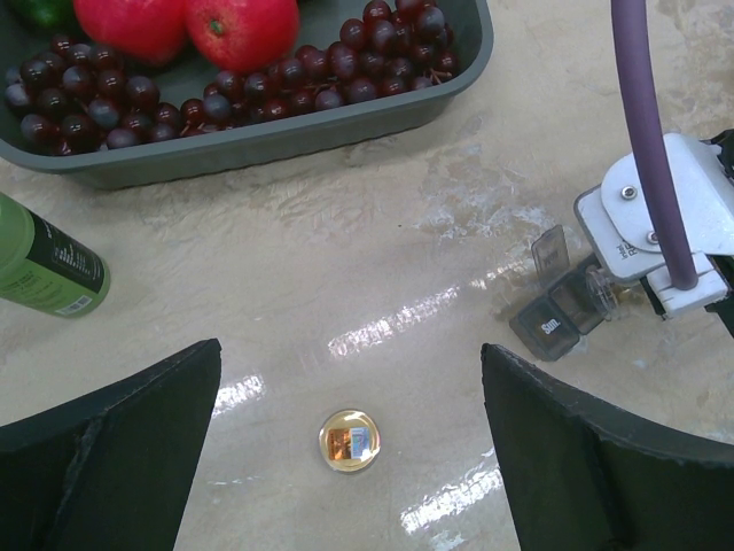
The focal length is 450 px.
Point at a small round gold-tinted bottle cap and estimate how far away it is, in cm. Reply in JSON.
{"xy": [350, 435], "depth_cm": 27.6}
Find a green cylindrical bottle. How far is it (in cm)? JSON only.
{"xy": [52, 274], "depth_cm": 24.9}
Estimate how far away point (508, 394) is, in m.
0.120
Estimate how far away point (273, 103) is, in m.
0.319
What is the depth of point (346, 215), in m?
0.334
